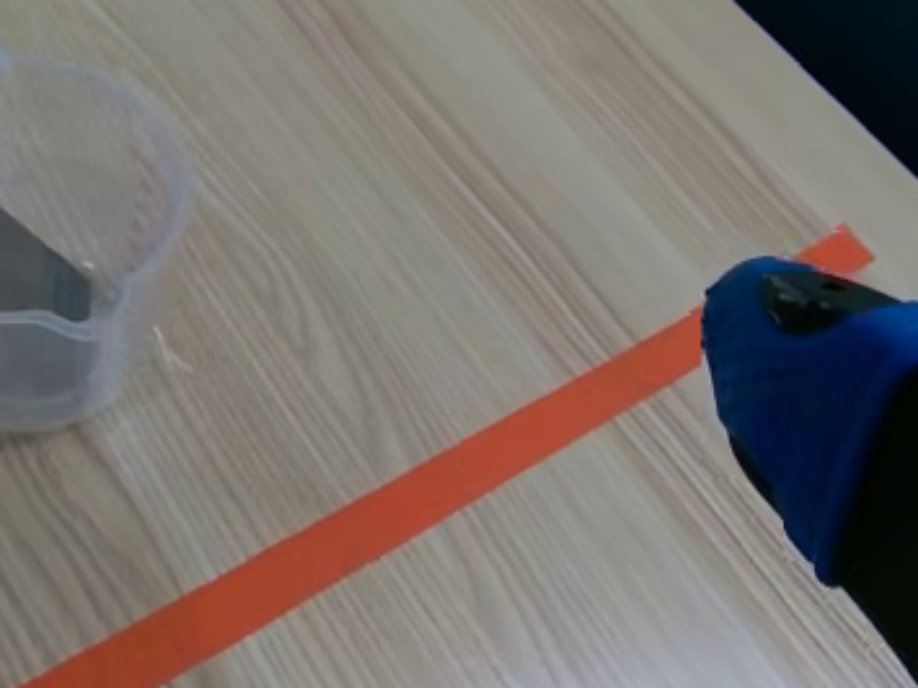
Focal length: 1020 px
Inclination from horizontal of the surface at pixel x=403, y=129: 0°
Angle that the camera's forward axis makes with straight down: 35°
